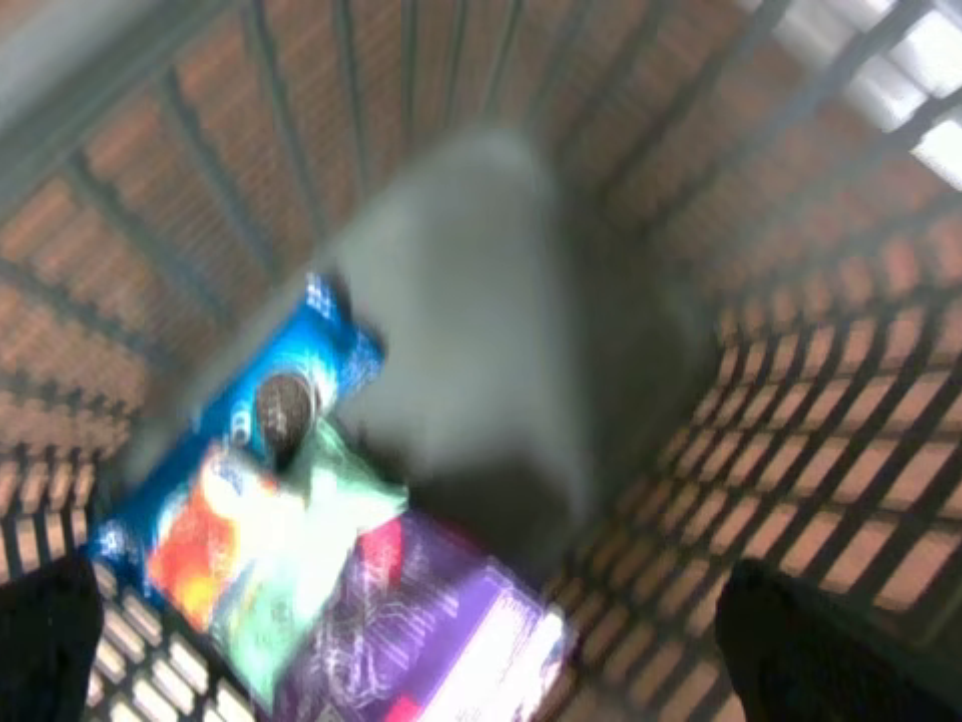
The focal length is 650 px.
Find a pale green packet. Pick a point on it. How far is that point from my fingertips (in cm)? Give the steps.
Where the fingertips would meet: pixel (398, 592), depth ≈ 9.5 cm
Pale green packet: pixel (273, 600), depth ≈ 33.3 cm
Forward = object depth - fingertip depth = 33.3 - 9.5 = 23.8 cm
Right of the fingertips ≈ -6.7 cm
Down from the fingertips ≈ 8.9 cm
Distance = √(forward² + right² + down²) = √(23.8² + (-6.7)² + 8.9²) = 26.3 cm
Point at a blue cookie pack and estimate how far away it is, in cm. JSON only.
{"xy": [317, 359], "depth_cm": 36.5}
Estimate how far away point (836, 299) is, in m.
0.30
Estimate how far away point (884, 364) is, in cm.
27.5
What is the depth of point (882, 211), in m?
0.25
